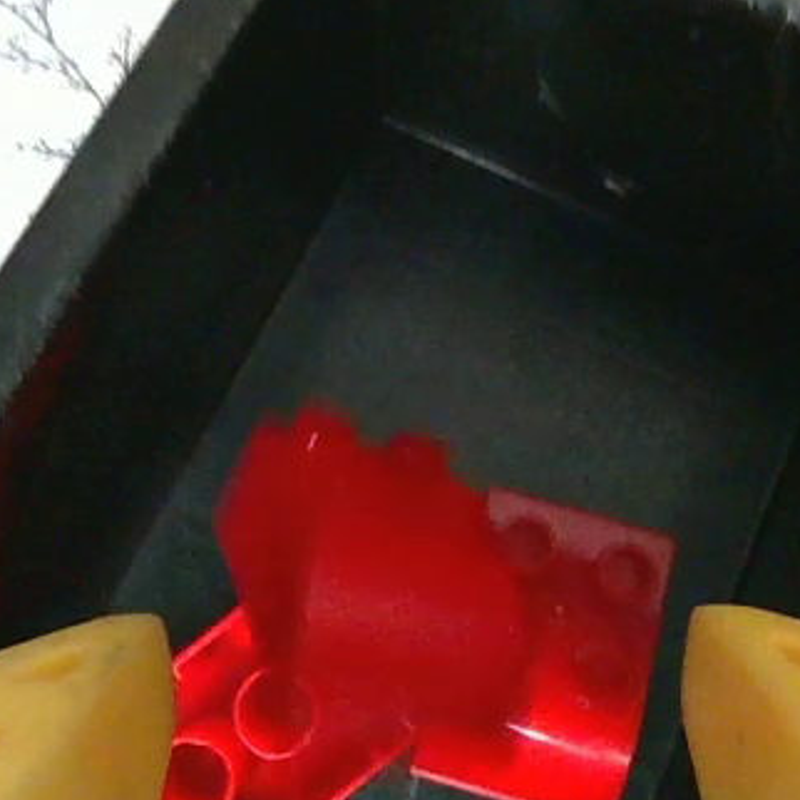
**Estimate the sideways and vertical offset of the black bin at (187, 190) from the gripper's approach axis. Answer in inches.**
Move the gripper 1.2 inches left and 1.2 inches up.

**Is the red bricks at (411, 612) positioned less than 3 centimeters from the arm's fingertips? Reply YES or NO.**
NO

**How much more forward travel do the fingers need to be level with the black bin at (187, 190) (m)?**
Roughly 0.047 meters ahead of the tips.

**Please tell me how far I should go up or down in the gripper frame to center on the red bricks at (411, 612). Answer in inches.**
It's 1.1 inches down.

